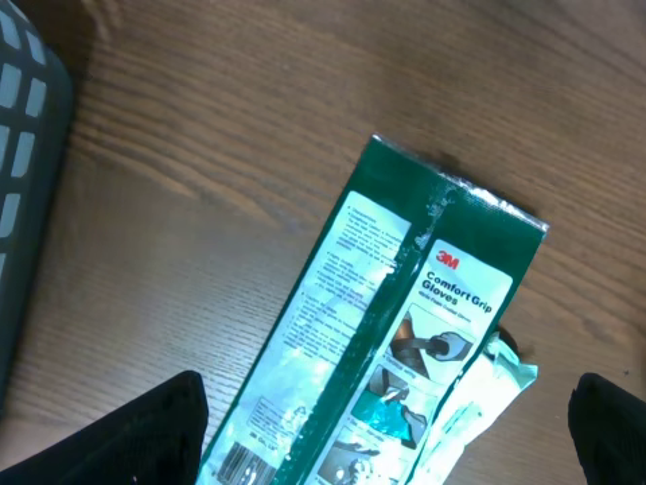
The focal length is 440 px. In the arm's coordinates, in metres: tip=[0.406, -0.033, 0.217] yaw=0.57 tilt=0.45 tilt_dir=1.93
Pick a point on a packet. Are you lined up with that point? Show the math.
Packet: at (425, 248)
Spot straight below the gripper: (353, 285)
Gap right in the picture ~ 0.049 m
Gap up in the picture ~ 0.026 m
Picture right, in the arm's axes = (cos(yaw), sin(yaw)) = (cos(0.57), sin(0.57)) = (0.842, 0.540)
Picture up, in the arm's axes = (-sin(yaw), cos(yaw)) = (-0.540, 0.842)
Move = gap right * picture right + gap up * picture up = 0.049 * (0.842, 0.540) + 0.026 * (-0.540, 0.842) = (0.027, 0.048) m
New position = tip + move = (0.406, -0.033) + (0.027, 0.048) = (0.433, 0.015) m
Distance to move = sqrt(0.027**2 + 0.048**2) = 0.055 m
Lined up (within 0.02 m)? 0.055 >= 0.02, so no
